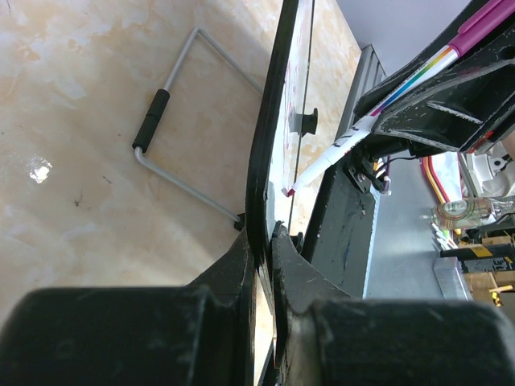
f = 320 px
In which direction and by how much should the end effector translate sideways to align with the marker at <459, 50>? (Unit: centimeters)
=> Approximately 11.2 cm right.
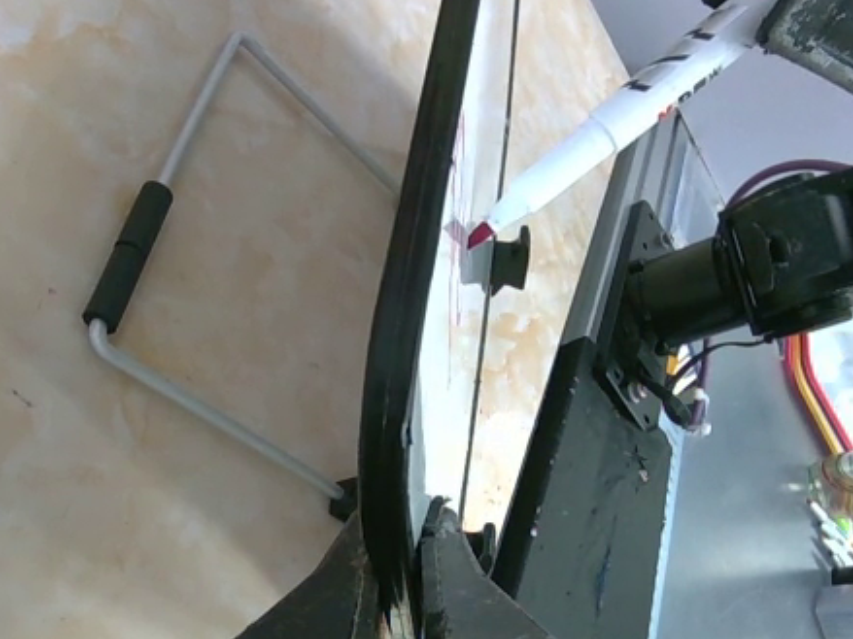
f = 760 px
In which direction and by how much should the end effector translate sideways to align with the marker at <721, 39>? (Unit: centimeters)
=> Approximately 6.1 cm right.
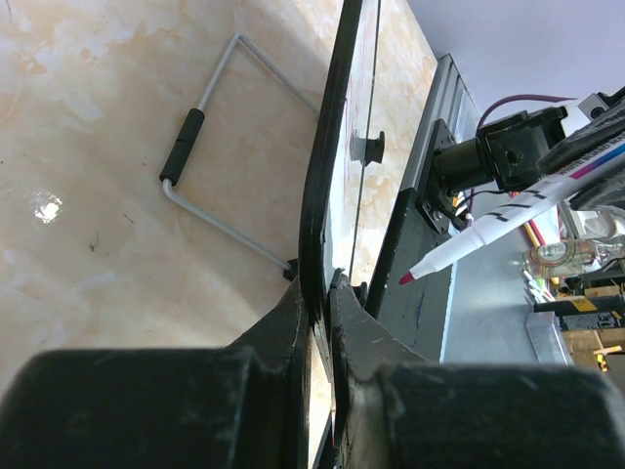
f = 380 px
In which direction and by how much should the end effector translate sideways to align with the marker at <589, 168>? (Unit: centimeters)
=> Approximately 9.2 cm right.
